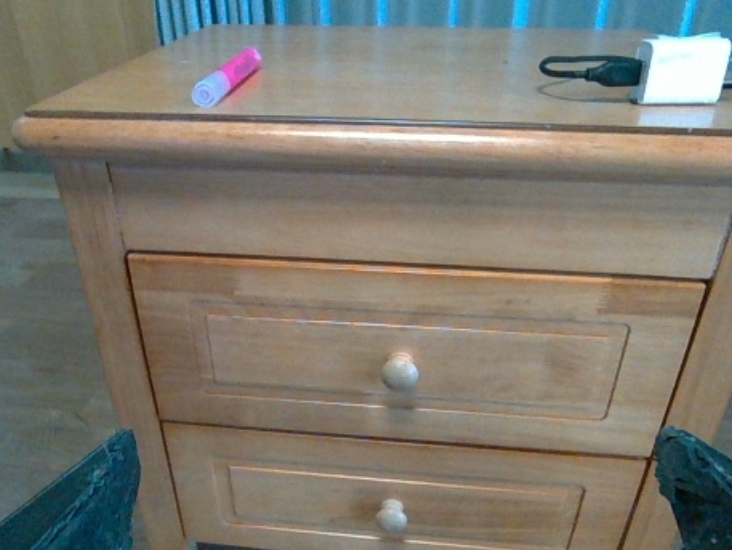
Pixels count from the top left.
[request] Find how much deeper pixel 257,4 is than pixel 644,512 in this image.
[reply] Around 72.6 cm
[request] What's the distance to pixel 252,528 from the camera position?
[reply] Around 54.1 cm
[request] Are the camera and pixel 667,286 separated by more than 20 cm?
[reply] Yes
